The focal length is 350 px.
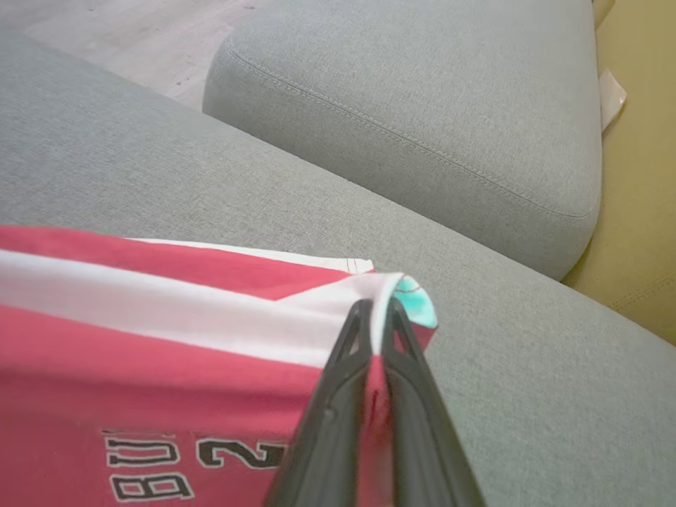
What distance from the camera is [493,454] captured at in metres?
0.18

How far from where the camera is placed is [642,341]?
276 mm

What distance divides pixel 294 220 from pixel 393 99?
252 mm

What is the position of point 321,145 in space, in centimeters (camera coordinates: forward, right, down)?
(44.6, -1.9, -13.3)

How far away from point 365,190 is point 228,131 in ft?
0.43

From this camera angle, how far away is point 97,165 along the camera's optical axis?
253mm

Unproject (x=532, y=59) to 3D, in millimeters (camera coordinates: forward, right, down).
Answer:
(548, 313, -313)

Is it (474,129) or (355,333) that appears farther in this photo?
(474,129)

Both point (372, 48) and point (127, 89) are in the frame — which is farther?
point (372, 48)

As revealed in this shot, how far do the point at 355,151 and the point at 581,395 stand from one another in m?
0.34

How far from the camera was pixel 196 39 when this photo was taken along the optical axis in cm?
104.9

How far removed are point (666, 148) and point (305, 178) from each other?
0.45 m

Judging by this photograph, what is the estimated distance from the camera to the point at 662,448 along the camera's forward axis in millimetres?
208

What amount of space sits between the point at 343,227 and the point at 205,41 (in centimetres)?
104.3

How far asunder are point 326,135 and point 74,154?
0.26 m

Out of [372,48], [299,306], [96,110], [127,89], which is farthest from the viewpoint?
[372,48]

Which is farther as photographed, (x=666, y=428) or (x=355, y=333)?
(x=666, y=428)

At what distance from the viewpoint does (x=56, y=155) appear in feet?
0.83

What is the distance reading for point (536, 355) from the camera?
9.08 inches

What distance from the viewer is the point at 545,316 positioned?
10.23 inches

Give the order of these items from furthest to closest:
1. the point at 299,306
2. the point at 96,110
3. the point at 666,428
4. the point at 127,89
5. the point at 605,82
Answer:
the point at 605,82 > the point at 127,89 > the point at 96,110 > the point at 666,428 > the point at 299,306

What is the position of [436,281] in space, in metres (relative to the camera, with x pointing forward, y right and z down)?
(0.254, 0.074, 0.021)

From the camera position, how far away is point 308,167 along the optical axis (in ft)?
1.06
